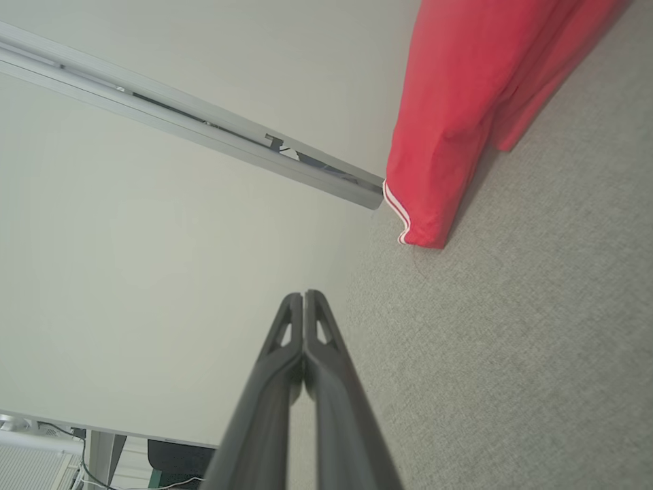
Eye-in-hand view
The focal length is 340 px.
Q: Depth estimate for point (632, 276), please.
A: I'd estimate 14.0 cm.
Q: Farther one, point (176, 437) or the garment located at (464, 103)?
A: Looks like point (176, 437).
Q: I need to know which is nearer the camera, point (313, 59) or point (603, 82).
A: Point (603, 82) is in front.
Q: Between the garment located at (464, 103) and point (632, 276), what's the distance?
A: Somewhere around 13.2 cm.
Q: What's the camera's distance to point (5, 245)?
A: Depth: 64.1 cm.
